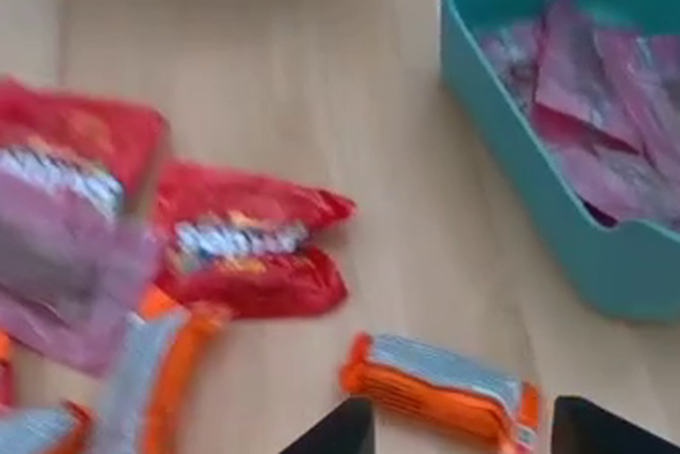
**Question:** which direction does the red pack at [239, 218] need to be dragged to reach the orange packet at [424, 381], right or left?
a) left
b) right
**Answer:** b

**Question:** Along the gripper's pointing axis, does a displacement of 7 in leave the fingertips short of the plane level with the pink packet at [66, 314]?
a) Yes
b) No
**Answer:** b

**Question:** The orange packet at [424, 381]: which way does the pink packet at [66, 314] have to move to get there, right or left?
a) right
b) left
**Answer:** a

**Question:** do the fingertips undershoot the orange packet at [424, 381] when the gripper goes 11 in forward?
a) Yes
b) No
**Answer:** b

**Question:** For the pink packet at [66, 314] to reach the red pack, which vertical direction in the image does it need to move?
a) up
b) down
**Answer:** a

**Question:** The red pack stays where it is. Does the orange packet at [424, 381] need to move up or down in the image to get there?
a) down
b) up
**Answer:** b

